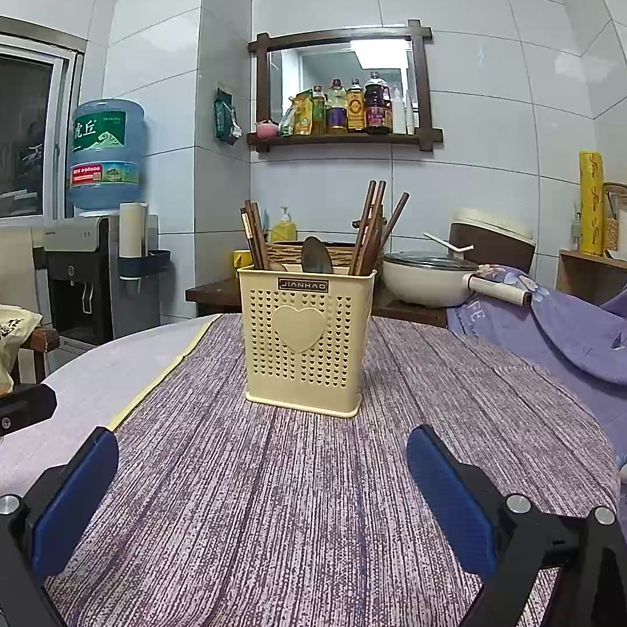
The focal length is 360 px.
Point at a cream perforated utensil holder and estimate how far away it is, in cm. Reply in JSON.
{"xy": [305, 327], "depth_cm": 37.1}
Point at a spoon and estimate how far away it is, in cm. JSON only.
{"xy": [314, 258], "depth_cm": 40.6}
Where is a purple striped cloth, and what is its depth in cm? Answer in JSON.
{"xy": [262, 554], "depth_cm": 20.2}
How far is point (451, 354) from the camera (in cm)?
55.2
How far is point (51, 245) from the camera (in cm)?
107.5
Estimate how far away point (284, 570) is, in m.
0.188
